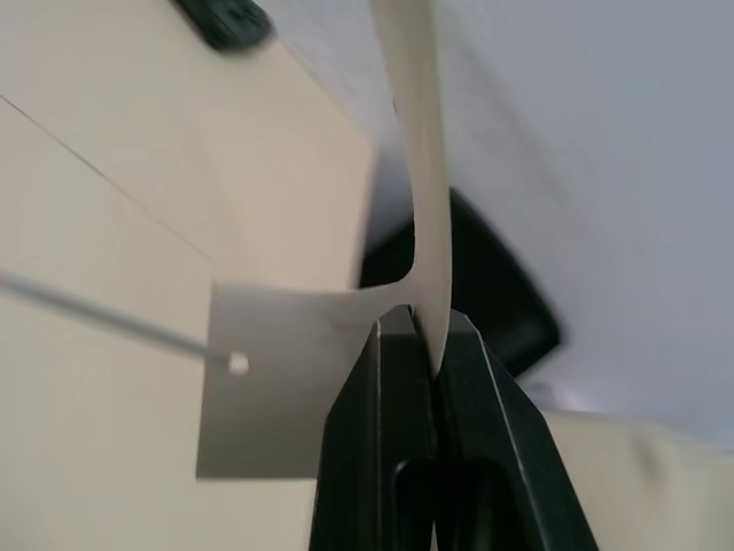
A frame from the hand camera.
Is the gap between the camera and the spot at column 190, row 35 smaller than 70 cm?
yes
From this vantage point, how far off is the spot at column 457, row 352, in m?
0.071 m
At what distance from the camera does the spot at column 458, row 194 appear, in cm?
76.7 cm
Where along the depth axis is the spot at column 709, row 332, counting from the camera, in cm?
82.4 cm
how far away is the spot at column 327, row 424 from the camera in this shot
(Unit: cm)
6.3 cm
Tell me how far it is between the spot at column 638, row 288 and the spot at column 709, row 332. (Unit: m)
0.167 m
